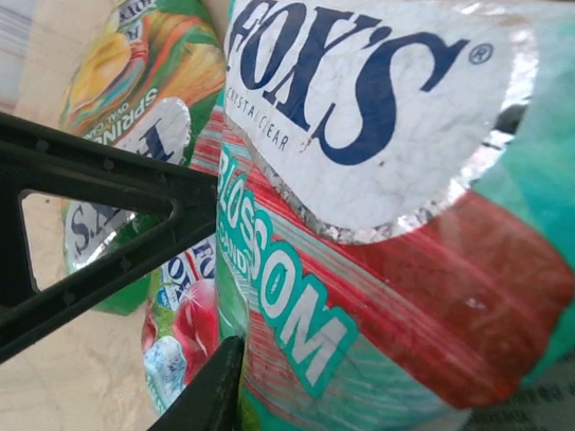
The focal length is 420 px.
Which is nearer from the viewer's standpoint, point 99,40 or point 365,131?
point 365,131

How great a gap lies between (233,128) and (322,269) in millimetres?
42

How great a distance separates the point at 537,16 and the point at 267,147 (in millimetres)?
46

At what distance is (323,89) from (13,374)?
0.336 metres

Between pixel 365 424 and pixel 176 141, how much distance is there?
0.413 ft

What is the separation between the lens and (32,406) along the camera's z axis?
26.6 centimetres

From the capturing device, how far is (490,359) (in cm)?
4.8

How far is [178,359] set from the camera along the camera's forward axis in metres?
0.124

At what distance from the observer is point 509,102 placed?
4.8cm

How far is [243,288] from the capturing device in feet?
0.280

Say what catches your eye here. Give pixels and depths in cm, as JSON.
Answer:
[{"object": "green-and-orange packet", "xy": [140, 85], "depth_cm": 18.6}, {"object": "teal mint packet", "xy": [371, 233], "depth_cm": 5.8}]

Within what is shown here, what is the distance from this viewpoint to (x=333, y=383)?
6.2 cm

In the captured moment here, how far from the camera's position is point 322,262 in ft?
0.210

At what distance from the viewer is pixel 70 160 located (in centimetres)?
9.6

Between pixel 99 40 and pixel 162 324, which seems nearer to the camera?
pixel 162 324

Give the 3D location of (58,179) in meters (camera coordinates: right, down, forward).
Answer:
(-0.054, -0.008, 0.097)

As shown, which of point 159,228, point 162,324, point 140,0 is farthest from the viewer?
point 140,0

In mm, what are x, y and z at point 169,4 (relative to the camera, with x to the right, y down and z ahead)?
(-53, -96, 189)
